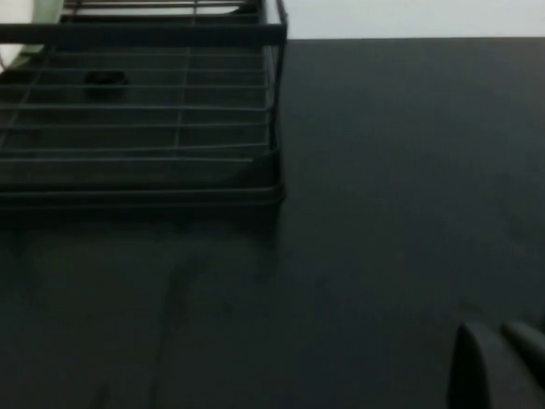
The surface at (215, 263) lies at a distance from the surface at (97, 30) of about 0.162m.
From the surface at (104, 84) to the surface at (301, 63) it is 0.195m.
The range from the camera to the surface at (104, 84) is 0.539m.
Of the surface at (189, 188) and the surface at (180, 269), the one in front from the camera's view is the surface at (180, 269).
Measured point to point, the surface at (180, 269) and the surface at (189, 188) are 0.078m apart.
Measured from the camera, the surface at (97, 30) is 0.351m away.
